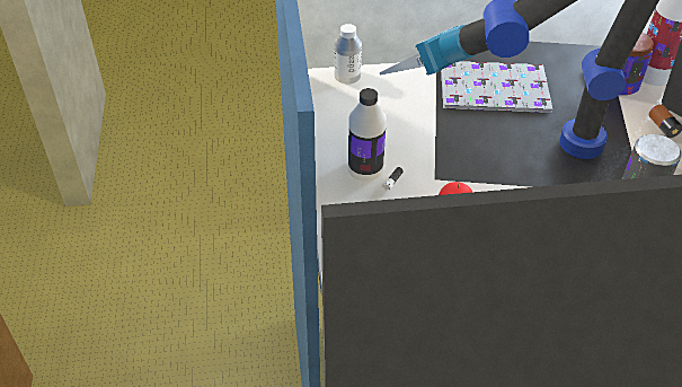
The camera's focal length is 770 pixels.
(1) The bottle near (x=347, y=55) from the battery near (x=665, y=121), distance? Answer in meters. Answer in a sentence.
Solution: The bottle near (x=347, y=55) and the battery near (x=665, y=121) are 0.61 m apart.
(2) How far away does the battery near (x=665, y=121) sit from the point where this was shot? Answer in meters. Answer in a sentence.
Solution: The depth at the battery near (x=665, y=121) is 1.43 m.
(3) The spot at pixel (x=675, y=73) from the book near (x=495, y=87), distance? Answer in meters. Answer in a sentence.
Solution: Between the spot at pixel (x=675, y=73) and the book near (x=495, y=87), the distance is 0.33 m.
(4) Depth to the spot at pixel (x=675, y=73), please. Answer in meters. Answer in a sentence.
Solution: The camera sees the spot at pixel (x=675, y=73) at a depth of 1.43 m.
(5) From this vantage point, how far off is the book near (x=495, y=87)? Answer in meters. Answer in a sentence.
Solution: From where the picture was taken, the book near (x=495, y=87) is about 1.52 m away.
